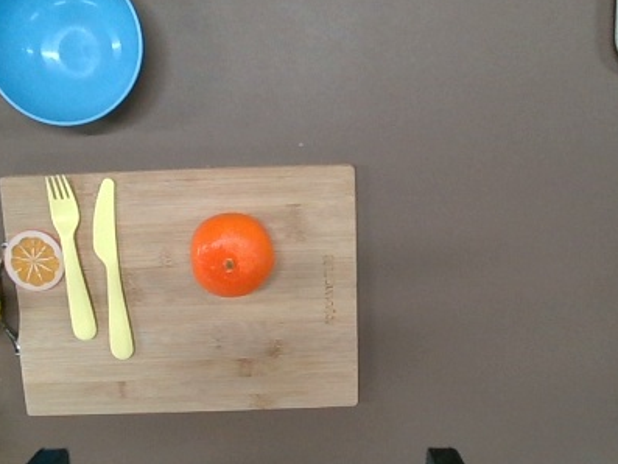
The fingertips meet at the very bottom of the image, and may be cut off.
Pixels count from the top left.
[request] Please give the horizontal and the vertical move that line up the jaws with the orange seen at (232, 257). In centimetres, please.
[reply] Left 3.7 cm and up 1.2 cm.
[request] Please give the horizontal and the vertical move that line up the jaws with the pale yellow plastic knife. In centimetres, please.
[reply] Left 16.1 cm and up 3.7 cm.
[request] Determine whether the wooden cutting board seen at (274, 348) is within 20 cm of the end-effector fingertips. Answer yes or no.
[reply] No.
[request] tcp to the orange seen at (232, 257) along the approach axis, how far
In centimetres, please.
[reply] 35.1 cm.
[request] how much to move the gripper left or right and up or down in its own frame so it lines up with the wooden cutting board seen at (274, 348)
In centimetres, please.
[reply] Left 0.4 cm and down 8.5 cm.
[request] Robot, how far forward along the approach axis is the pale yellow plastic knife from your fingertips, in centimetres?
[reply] 40.1 cm.
